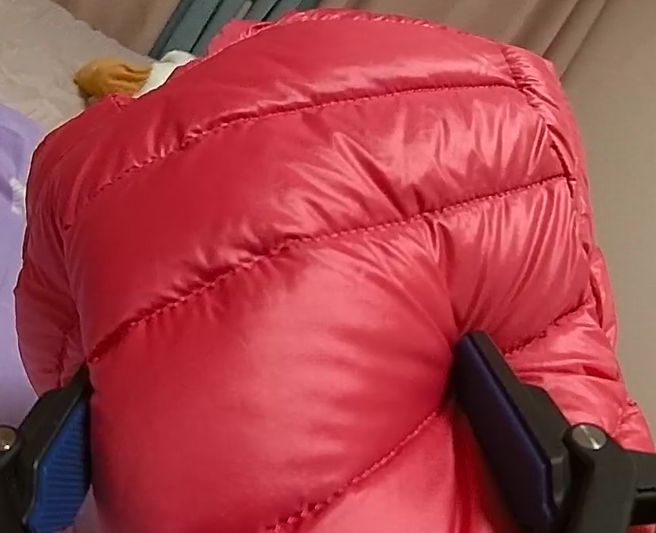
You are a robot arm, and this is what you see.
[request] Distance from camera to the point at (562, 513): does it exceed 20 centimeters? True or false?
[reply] False
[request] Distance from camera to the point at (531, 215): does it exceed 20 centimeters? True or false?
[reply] False
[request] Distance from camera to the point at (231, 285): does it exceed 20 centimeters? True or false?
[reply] False
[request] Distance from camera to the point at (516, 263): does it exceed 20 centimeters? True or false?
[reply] False
